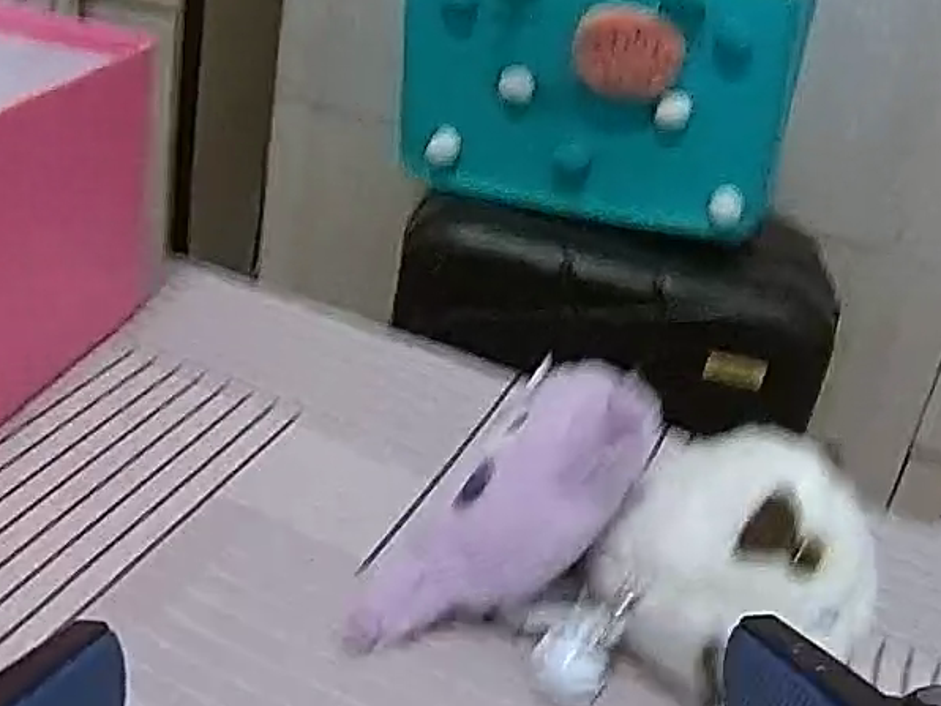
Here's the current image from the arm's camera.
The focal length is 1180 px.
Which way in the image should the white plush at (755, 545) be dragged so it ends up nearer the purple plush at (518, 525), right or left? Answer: left
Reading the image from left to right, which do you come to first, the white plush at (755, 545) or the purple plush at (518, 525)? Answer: the purple plush
